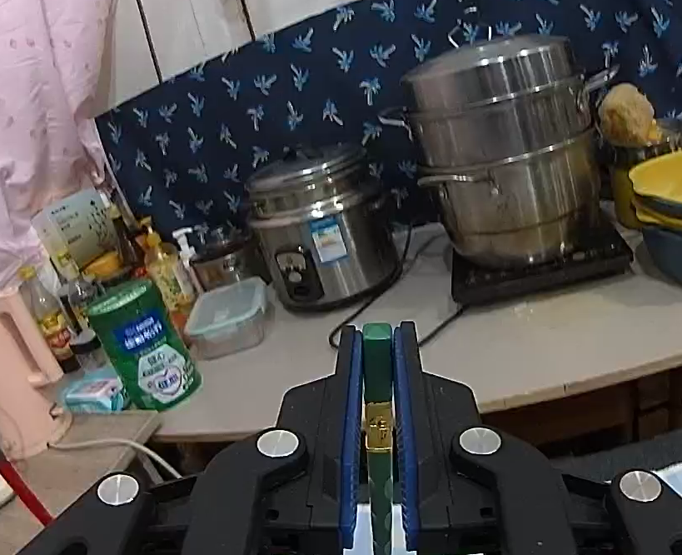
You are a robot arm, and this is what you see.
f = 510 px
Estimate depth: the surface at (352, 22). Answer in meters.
Looks like 0.963 m.
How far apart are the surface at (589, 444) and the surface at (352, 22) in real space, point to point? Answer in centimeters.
Close to 90.5 cm.
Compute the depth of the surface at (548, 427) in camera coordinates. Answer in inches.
27.4 in, roughly.
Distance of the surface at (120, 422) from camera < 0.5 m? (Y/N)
N
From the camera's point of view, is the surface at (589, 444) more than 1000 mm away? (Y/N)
N
